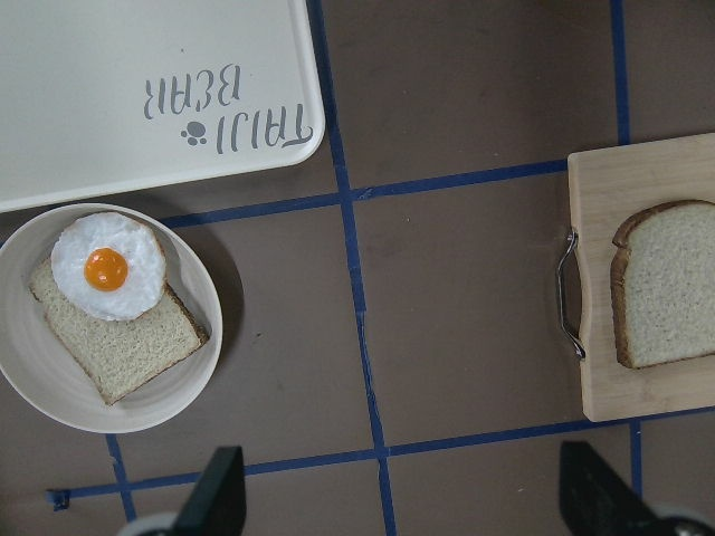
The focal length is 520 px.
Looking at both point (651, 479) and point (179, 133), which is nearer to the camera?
point (179, 133)

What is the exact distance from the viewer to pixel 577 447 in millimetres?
137

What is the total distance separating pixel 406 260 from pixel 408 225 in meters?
0.031

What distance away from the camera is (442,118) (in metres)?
0.428

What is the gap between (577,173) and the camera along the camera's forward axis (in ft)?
1.389

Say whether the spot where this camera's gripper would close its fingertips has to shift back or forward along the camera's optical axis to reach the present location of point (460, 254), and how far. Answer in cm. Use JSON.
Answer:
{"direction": "forward", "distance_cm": 29.0}

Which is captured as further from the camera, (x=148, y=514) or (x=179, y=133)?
(x=148, y=514)

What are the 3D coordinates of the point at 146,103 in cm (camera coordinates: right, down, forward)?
(-17.3, -13.4, 42.3)

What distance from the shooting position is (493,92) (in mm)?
424

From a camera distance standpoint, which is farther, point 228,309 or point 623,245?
point 228,309

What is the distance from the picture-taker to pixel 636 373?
1.499 ft

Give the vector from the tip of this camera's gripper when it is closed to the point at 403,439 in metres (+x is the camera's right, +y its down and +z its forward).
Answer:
(0.029, 0.102, 0.324)

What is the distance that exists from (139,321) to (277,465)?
185mm

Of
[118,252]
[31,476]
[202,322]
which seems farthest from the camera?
[31,476]

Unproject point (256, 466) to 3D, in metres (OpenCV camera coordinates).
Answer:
(-0.097, 0.187, 0.489)

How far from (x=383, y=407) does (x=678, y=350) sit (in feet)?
0.845

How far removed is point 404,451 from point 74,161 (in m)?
0.386

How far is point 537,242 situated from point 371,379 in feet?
0.624

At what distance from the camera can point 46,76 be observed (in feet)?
1.374

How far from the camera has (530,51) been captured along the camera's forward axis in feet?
1.373

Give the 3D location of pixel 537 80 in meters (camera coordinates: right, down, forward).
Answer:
(0.145, -0.153, 0.423)

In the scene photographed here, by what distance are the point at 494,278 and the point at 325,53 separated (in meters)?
0.236

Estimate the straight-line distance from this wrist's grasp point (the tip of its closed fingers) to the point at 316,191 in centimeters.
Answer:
30.9

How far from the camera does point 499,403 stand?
0.478 meters

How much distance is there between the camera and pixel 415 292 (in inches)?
17.98

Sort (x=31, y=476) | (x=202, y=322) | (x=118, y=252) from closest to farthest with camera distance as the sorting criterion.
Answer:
1. (x=118, y=252)
2. (x=202, y=322)
3. (x=31, y=476)

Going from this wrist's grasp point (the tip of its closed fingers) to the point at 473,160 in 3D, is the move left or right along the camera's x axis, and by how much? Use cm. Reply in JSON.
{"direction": "right", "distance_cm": 8.3}
